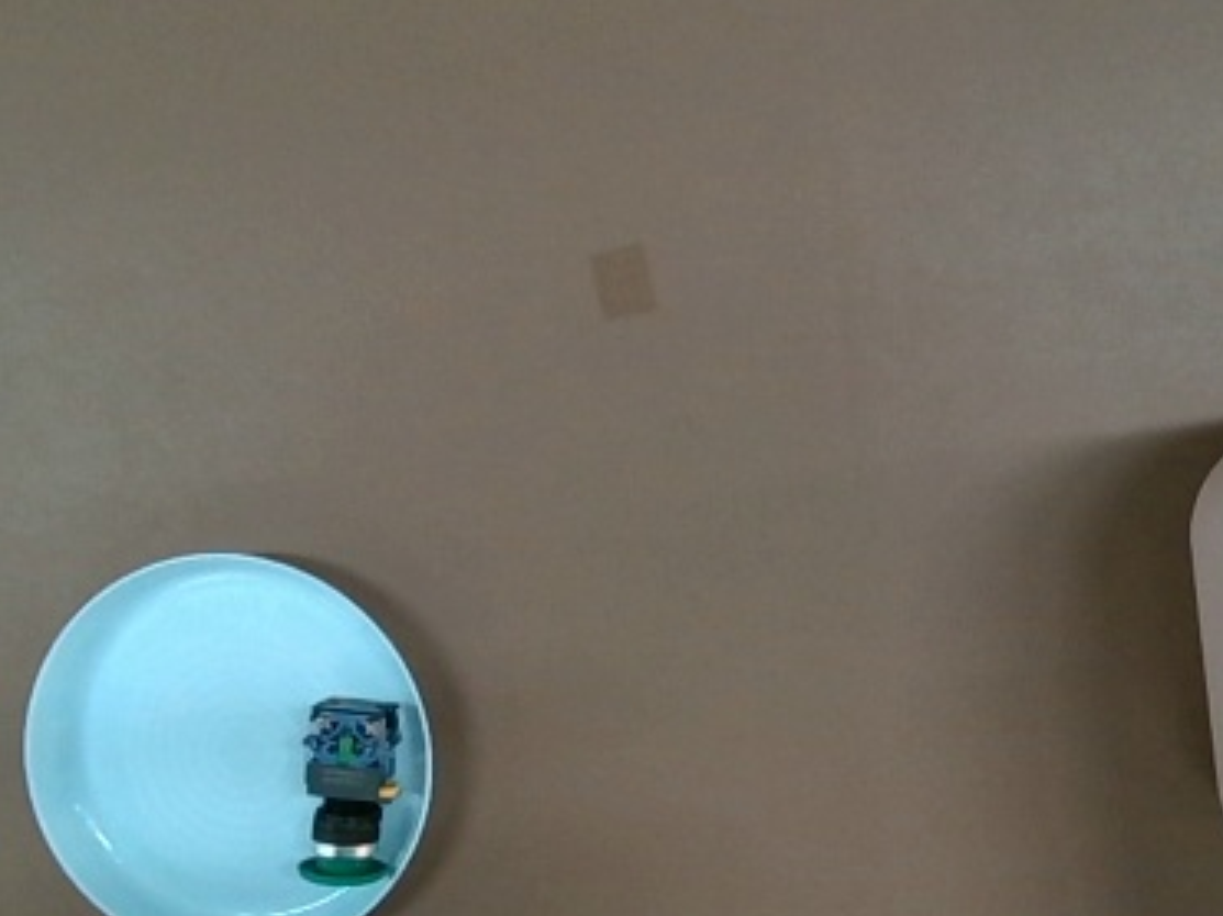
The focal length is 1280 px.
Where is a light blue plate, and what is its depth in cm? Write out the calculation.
Pixel: (173, 696)
Endpoints: (28, 757), (430, 757)
Span in pixels = 430 − 28 = 402 px
Real span ≈ 18.3 cm
Distance = focal length × real span ÷ span in pixels = 1280 × 18.3 ÷ 402 = 58.3 cm
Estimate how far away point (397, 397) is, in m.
0.566
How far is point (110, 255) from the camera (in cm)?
56.8
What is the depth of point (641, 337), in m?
0.557
